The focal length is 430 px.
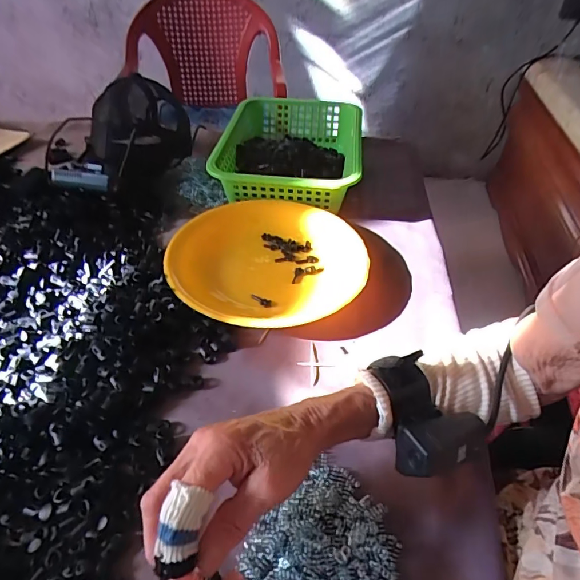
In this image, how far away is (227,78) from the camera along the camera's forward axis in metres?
1.339

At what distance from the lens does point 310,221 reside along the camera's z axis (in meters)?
0.605

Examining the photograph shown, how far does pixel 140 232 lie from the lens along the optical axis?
23.52 inches

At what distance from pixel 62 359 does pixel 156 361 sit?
0.089m

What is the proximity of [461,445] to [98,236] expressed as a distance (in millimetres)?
485

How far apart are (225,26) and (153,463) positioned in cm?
126.3

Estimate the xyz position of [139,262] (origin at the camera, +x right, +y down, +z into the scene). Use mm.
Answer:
(-183, -34, 521)

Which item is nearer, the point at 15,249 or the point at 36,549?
the point at 36,549

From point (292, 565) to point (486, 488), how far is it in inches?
6.50

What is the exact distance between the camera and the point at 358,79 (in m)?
1.600

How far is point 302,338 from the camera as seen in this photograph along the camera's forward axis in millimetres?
484

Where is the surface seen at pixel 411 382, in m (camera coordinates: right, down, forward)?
(0.091, 0.069, 0.319)

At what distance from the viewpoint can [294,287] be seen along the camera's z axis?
541 mm

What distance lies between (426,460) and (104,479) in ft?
0.836

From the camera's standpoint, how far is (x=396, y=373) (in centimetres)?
31.8

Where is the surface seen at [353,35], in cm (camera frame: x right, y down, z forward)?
(22.3, -89.2, 149.9)

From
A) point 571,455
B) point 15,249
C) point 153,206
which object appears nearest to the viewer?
point 571,455

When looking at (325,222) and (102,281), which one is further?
(325,222)

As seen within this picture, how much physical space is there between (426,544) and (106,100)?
0.736 metres

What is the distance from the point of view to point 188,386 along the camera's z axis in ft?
1.421

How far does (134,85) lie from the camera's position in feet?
2.239

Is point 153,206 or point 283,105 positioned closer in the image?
point 153,206

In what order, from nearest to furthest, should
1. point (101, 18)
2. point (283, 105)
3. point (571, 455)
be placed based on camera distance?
point (571, 455) < point (283, 105) < point (101, 18)
